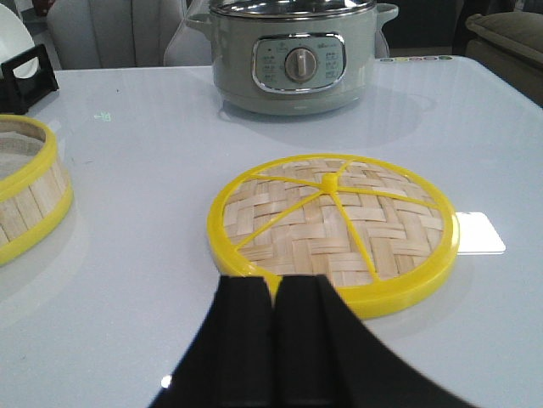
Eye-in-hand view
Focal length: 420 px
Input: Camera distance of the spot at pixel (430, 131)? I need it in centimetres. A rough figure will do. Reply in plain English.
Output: In camera coordinates, the spot at pixel (430, 131) has a depth of 56cm.
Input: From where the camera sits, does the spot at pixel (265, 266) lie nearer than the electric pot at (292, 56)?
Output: Yes.
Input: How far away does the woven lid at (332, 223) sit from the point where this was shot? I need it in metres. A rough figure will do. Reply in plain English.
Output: From the viewpoint of this photo, the woven lid at (332, 223) is 0.34m away.
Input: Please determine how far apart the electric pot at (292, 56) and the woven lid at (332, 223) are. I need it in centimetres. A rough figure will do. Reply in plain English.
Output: The Euclidean distance from the electric pot at (292, 56) to the woven lid at (332, 223) measures 28cm.
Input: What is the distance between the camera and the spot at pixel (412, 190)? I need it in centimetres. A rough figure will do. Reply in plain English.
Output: The z-distance from the camera to the spot at pixel (412, 190) is 39cm.
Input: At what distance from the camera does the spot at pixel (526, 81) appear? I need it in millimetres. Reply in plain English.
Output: From the lens, the spot at pixel (526, 81) is about 1306mm away.
